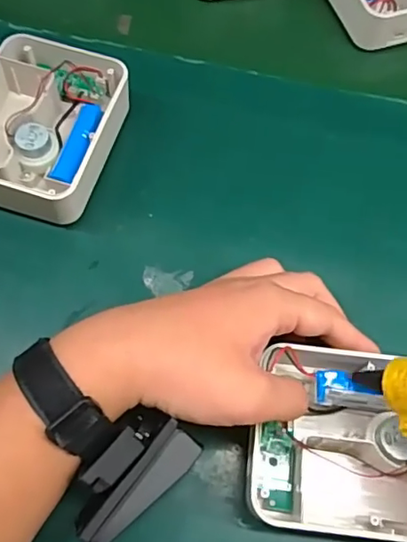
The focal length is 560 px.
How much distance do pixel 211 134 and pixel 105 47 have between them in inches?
5.01

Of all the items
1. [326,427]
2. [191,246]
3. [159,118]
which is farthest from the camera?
[159,118]

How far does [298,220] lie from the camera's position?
1.336ft

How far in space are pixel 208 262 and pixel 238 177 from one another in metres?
0.072

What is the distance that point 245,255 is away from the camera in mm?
396

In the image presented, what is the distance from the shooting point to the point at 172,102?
446 millimetres

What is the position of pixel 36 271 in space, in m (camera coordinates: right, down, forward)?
(-0.118, 0.000, 0.391)

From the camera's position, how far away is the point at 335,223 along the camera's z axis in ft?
1.343

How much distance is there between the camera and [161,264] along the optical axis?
39.1cm

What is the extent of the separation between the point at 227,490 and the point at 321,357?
3.81 inches

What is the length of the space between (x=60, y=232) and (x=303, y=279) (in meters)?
0.174

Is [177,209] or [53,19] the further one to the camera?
[53,19]

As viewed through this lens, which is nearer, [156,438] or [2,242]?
[156,438]

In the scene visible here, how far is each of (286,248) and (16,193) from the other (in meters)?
0.192

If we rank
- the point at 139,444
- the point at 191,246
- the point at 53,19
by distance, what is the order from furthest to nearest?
1. the point at 53,19
2. the point at 191,246
3. the point at 139,444

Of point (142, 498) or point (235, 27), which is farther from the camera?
point (235, 27)

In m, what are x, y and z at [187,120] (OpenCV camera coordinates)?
(-0.013, -0.121, 0.439)

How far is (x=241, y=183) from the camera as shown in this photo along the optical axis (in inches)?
16.31

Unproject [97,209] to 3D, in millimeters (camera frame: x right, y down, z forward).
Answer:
(-78, -45, 406)

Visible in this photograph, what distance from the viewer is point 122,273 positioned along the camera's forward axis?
390mm

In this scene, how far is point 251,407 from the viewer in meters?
0.273

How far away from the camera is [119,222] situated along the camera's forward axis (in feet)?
1.322

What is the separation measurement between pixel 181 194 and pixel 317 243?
106 millimetres
